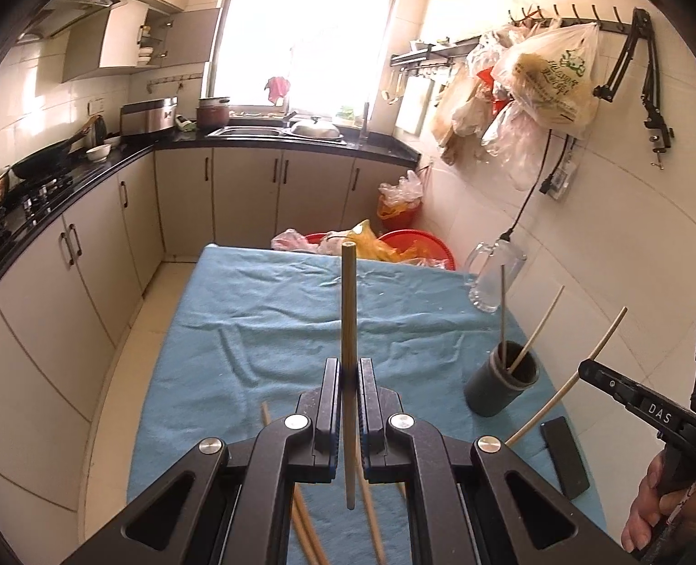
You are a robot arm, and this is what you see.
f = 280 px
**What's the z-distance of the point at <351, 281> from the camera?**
In this image, the depth of the point at <351, 281> is roughly 10.0 cm.

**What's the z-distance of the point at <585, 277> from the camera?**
In this image, the depth of the point at <585, 277> is roughly 48.1 cm.

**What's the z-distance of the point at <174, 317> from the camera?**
In this image, the depth of the point at <174, 317> is roughly 38.6 cm.

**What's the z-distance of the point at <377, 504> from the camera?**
In this image, the depth of the point at <377, 504> is roughly 24.3 cm.

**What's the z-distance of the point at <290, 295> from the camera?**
In this image, the depth of the point at <290, 295> is roughly 49.2 cm.

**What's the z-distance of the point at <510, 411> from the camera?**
In this image, the depth of the point at <510, 411> is roughly 37.6 cm.

